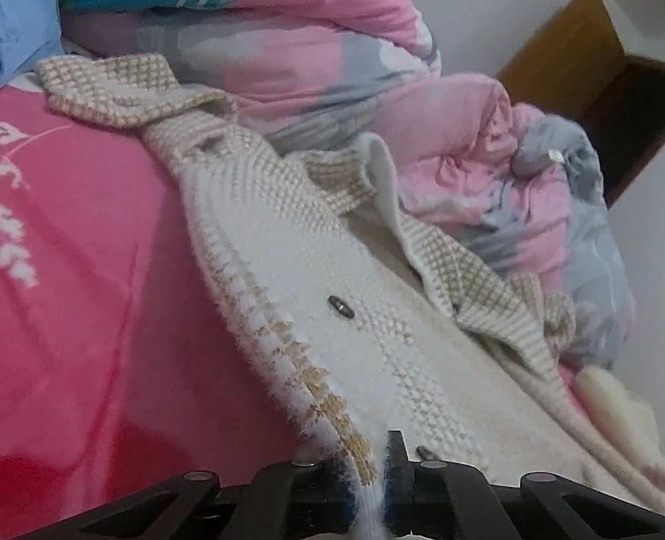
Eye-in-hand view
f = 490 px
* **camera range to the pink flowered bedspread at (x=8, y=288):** 7.5 in
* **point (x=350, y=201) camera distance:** 26.1 in
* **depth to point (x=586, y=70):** 95.2 in
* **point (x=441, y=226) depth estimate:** 30.1 in
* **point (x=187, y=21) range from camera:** 23.2 in
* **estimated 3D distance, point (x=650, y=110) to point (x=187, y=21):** 99.6 in
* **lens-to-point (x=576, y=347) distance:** 35.4 in
